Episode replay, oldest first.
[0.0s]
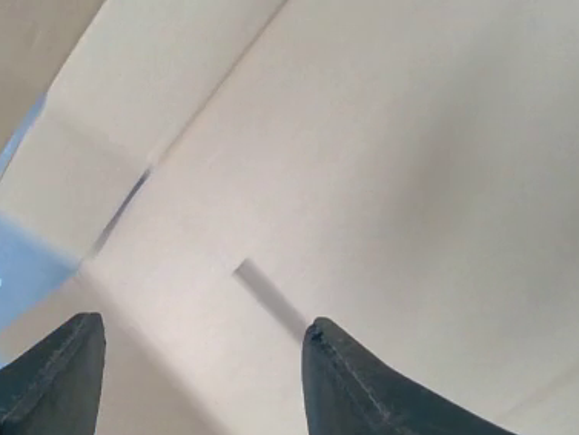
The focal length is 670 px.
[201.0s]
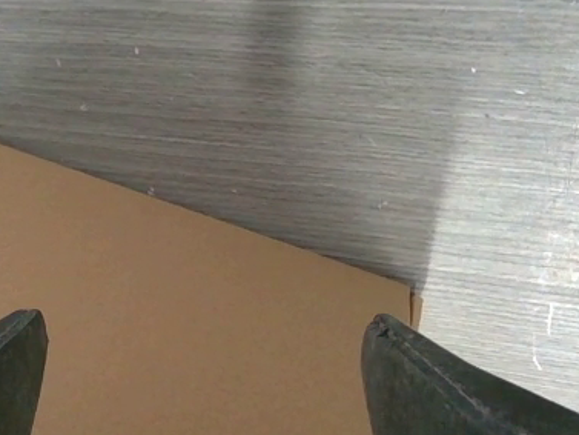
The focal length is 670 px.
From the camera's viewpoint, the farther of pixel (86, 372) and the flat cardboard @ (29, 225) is the flat cardboard @ (29, 225).
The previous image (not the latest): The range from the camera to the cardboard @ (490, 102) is 0.27 m.
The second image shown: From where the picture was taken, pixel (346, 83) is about 0.31 m away.
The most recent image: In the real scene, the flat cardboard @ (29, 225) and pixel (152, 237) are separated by 0.06 m, point to point.
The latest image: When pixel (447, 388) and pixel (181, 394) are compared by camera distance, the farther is pixel (181, 394).
